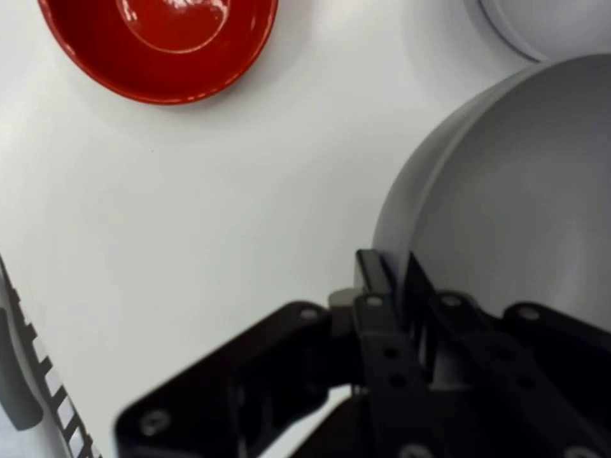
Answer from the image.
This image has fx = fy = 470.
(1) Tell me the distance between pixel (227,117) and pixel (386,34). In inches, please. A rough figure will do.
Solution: Just about 6 in.
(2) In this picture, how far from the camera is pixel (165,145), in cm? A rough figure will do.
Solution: 40 cm, roughly.
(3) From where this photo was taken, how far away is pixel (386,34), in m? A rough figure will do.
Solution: 0.38 m, roughly.
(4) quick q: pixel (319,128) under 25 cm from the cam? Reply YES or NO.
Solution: NO
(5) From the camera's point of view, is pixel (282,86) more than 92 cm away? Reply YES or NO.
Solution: NO
